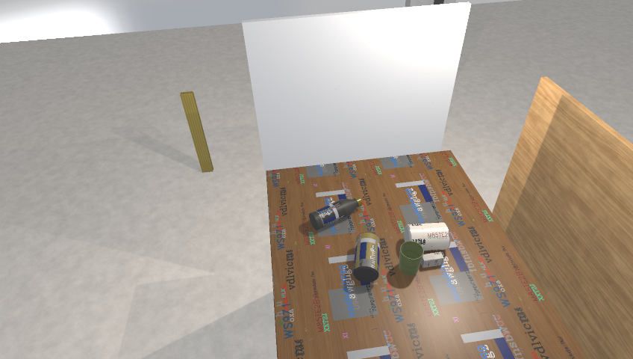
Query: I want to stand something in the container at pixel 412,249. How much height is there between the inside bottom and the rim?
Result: approximately 2.8 in
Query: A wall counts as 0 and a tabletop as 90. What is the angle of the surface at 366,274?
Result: approximately 0°
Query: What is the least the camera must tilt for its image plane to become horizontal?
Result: approximately 49°
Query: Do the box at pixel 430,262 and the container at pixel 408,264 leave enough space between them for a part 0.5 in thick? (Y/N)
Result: N
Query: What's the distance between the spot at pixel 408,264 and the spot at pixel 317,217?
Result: approximately 11.3 in
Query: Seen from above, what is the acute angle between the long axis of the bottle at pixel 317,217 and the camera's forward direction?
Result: approximately 62°
